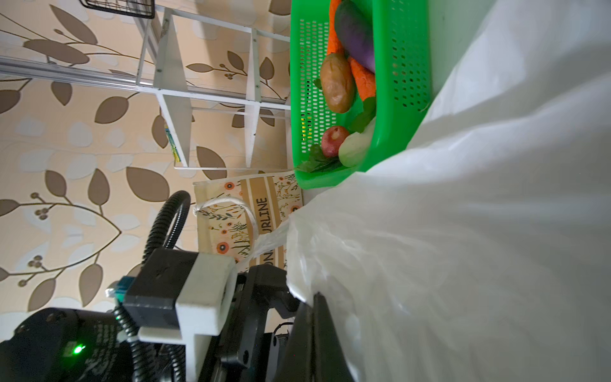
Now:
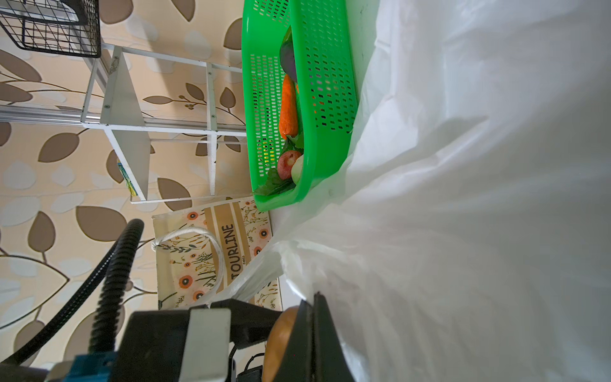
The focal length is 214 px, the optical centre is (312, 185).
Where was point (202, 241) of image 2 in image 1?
[238, 211]
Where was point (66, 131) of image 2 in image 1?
[118, 95]
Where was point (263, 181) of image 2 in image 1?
[306, 157]
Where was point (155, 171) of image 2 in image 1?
[195, 139]
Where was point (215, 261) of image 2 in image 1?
[250, 232]
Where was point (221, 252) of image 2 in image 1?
[256, 224]
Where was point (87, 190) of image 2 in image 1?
[135, 152]
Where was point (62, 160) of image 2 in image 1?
[115, 122]
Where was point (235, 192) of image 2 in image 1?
[267, 166]
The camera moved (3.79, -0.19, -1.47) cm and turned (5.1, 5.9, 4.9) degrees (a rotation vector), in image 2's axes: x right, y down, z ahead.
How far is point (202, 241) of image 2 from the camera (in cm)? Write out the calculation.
Same point in image 1: (238, 211)
Lens distortion: small
Corrected for the turn = (238, 211) rotated by (-5.1, -5.9, -4.9) degrees = (214, 240)
Parallax in x = 214 - 202 = 12 px
Pixels from centre = 214 - 312 = -98 px
Depth = (focal length * move right - pixels from centre * move ahead) / parallax = (214 * 3.79 - (-98) * (-1.47)) / 12 = (811.06 - 144.06) / 12 = 667 / 12 = 55.6 cm
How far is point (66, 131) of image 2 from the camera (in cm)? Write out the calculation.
Same point in image 1: (118, 95)
Lens distortion: small
Corrected for the turn = (118, 95) rotated by (-5.1, -5.9, -4.9) degrees = (74, 127)
Parallax in x = 74 - 66 = 8 px, too small to triangulate
Estimated depth ~ 69.6 cm
